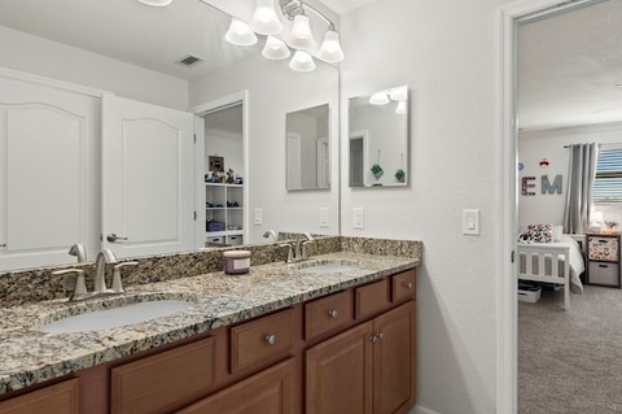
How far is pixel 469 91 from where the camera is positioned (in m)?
1.87

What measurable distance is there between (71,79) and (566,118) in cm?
606

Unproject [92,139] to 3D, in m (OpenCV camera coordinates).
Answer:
(-0.76, -0.24, 1.41)

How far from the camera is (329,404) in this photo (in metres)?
1.44

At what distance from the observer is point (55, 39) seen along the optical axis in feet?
4.44

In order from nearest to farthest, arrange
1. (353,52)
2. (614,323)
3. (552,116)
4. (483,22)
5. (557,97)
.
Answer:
(483,22) < (353,52) < (614,323) < (557,97) < (552,116)

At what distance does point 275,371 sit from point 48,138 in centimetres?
106

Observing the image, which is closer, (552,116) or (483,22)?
(483,22)

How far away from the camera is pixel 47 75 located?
1.33 metres

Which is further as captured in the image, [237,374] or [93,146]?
[93,146]

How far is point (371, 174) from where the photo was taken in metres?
2.27

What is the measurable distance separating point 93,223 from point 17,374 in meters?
0.78

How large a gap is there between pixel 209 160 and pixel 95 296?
2.59ft

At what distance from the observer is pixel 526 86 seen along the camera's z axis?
396cm

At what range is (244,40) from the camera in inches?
76.8

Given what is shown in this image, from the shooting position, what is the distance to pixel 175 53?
1.70 metres

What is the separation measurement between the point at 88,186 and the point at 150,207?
0.25 metres

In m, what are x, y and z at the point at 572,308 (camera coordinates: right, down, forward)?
(3.01, 1.16, 4.13)

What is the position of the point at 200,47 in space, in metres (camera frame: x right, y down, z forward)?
(-0.49, -0.72, 1.79)

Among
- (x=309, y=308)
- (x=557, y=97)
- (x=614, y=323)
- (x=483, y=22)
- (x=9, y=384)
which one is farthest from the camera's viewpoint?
(x=557, y=97)

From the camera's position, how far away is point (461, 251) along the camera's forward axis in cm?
189

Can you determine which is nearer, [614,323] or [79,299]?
[79,299]

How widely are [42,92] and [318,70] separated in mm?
1470
